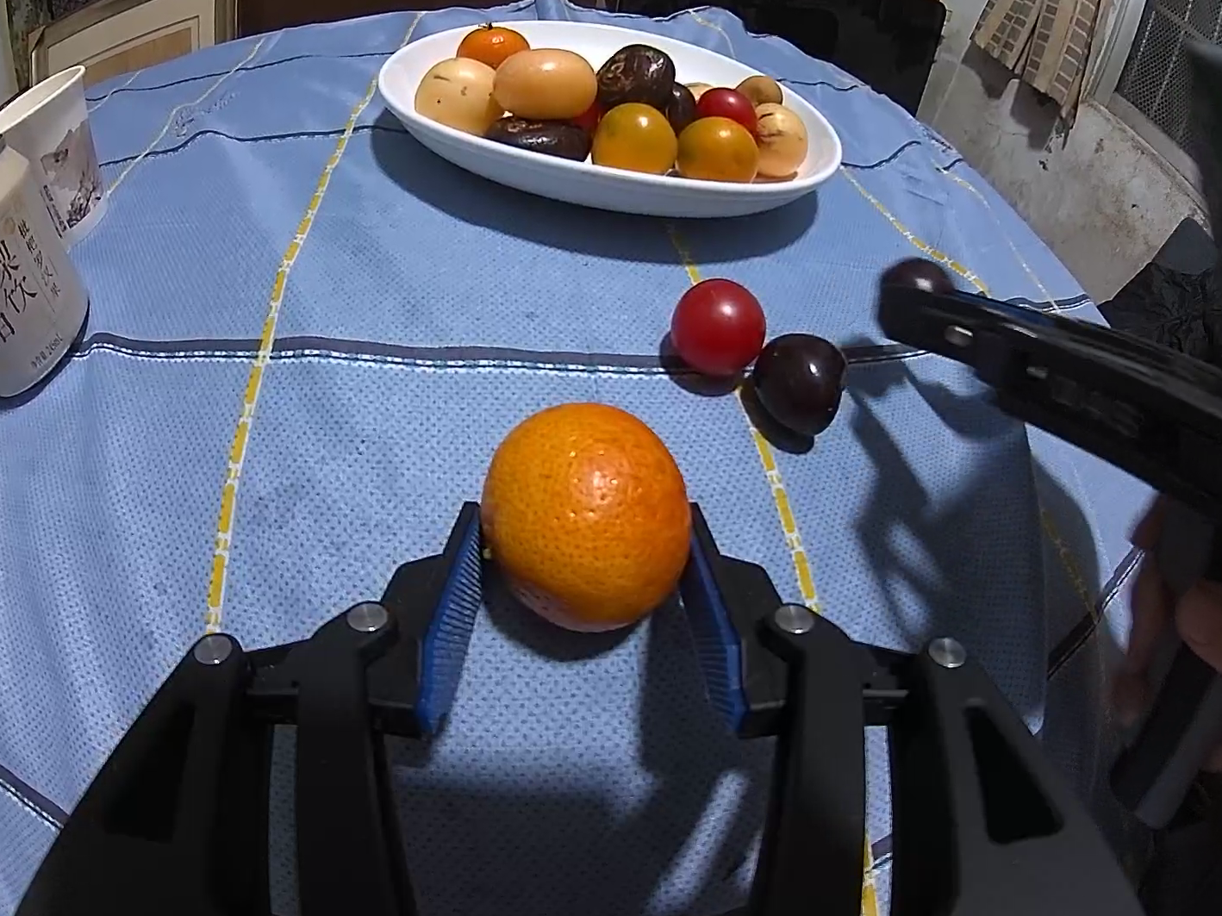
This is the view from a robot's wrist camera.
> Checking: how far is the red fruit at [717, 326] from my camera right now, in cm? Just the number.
15.3
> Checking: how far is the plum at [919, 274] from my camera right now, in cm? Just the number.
15.3
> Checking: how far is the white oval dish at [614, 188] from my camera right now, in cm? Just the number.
18.1
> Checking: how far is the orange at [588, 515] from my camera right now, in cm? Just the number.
8.9
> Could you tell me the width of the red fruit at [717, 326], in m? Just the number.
0.030
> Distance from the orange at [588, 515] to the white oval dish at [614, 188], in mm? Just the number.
132
